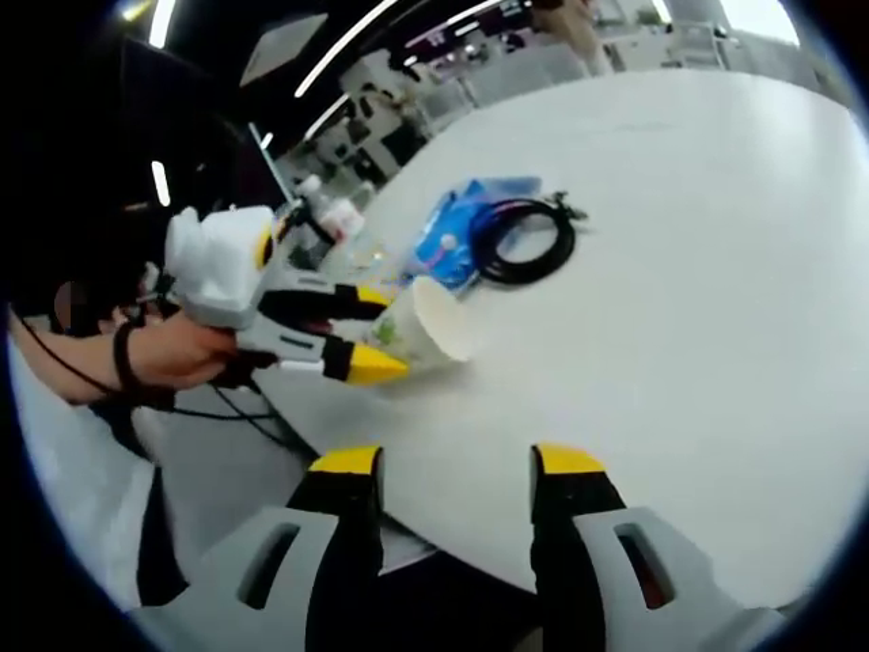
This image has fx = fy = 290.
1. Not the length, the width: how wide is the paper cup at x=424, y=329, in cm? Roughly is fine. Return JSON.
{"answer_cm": 7}
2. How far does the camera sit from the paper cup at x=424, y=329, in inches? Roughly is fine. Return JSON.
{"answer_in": 8}
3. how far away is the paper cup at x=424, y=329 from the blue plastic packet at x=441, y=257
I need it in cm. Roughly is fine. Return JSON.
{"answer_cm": 13}
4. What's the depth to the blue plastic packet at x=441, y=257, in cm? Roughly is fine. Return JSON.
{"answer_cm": 30}
